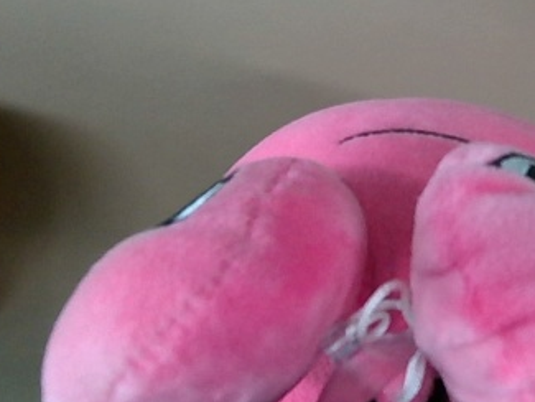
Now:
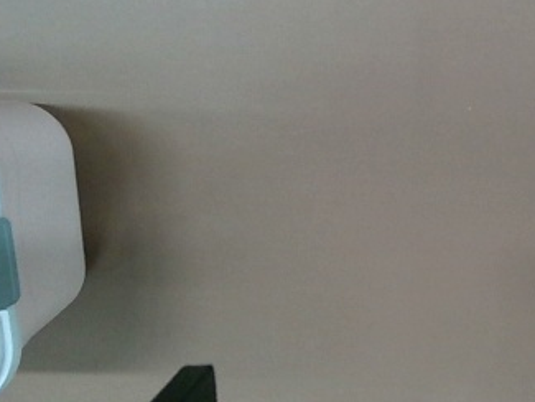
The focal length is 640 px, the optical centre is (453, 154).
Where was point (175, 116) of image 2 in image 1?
[139, 137]
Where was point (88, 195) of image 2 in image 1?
[2, 216]
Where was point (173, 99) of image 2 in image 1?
[141, 114]
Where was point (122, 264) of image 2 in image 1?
[35, 315]
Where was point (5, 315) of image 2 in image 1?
out of view
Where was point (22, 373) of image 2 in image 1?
out of view
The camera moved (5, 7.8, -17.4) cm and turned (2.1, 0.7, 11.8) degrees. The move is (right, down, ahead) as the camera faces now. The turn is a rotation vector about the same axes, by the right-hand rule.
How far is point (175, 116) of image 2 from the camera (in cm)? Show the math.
In image 1: (139, 137)
Lens distortion: small
With the camera's turn undone = (139, 137) rotated by (-2.1, -0.7, -11.8) degrees = (134, 226)
Shift in y = 226 - 116 = 110 px
Pixels from centre = 226 - 154 = 72 px
Depth = (focal length · move down - pixels from centre · move ahead) / shift = (640 · 7.8 - 72 · (-17.4)) / 110 = (4992 - (-1252.8)) / 110 = 6244.8 / 110 = 56.8 cm
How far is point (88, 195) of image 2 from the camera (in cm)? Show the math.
In image 1: (2, 216)
Lens distortion: too large to triangulate
Estimated depth ≈ 58.0 cm
